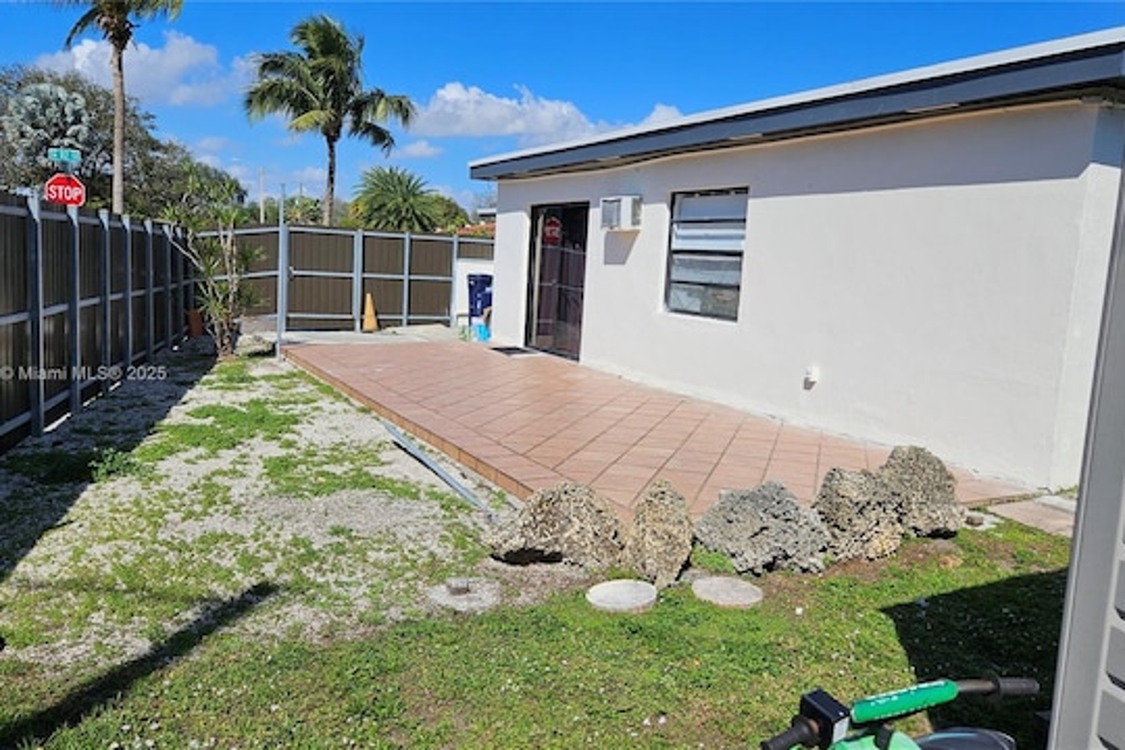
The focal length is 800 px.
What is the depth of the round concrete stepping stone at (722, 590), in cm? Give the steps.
Edge pixels: (691, 589), (763, 594)
Real size ~ 32.5 cm
Size in the image = sqrt((763 - 691)**2 + (594 - 589)**2) = 72 px
Distance from the camera = focal length * real size / size in the image = 800 * 32.5 / 72 = 361.1 cm
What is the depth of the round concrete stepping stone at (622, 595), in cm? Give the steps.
Edge pixels: (585, 595), (658, 595)
Real size ~ 32.0 cm
Size in the image = 658 - 585 = 73 px
Distance from the camera = focal length * real size / size in the image = 800 * 32.0 / 73 = 350.7 cm
